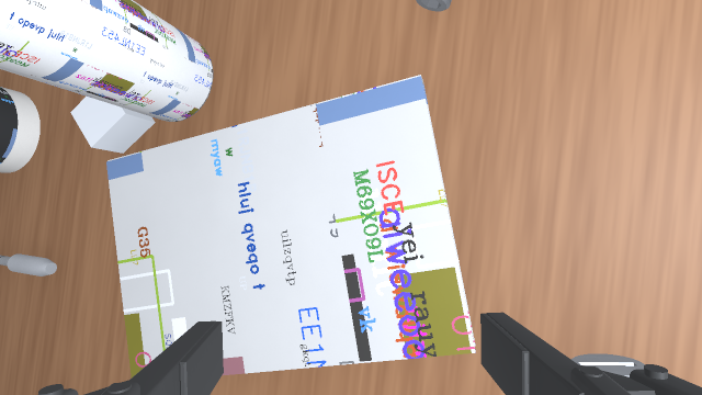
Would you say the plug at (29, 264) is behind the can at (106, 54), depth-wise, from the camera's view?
Yes
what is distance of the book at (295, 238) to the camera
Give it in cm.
22.1 centimetres
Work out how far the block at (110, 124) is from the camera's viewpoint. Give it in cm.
24.4 centimetres
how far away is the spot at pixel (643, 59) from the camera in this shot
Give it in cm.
18.9 centimetres
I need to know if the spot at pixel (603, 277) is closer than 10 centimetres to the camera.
No
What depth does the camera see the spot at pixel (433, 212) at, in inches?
7.9 inches
